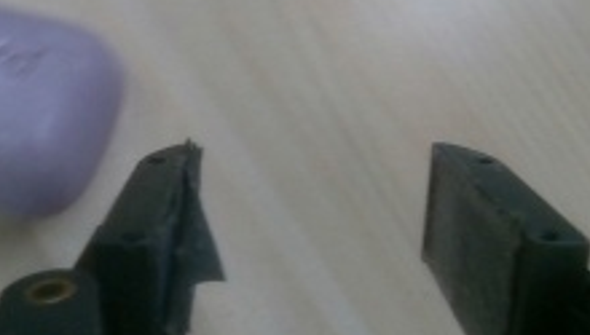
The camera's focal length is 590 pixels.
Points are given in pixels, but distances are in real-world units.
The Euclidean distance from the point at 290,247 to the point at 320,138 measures 4.0 cm.
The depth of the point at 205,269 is 16.5 cm.
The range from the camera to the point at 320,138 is 19.8 cm.
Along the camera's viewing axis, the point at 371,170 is 20.4 cm out.
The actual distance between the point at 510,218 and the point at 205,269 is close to 10.5 cm.
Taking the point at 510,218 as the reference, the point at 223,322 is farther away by 8.6 cm.
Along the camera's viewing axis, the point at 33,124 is 12.4 cm out.
